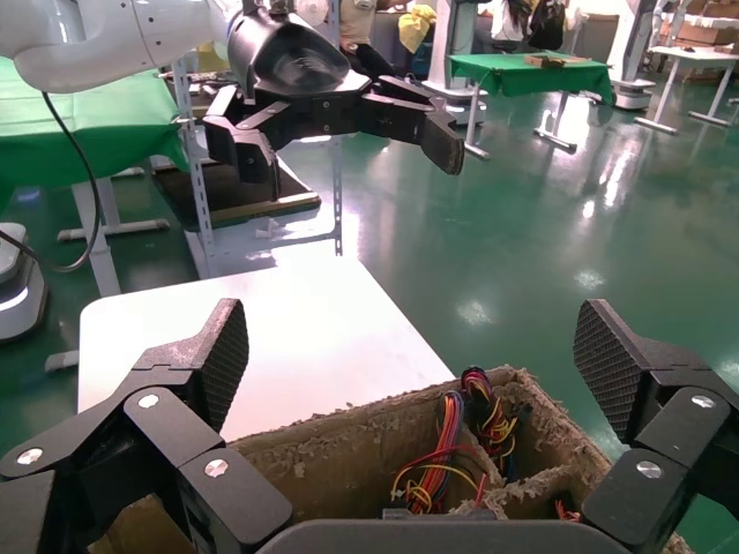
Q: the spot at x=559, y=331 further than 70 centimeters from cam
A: Yep
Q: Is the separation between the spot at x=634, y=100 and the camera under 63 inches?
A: Nope
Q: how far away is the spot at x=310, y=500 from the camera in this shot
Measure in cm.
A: 43.1 centimeters
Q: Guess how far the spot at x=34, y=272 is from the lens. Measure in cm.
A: 171.0 centimeters
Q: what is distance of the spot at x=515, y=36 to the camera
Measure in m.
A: 3.940 meters
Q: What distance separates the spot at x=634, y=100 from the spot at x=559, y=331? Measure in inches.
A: 118.9 inches
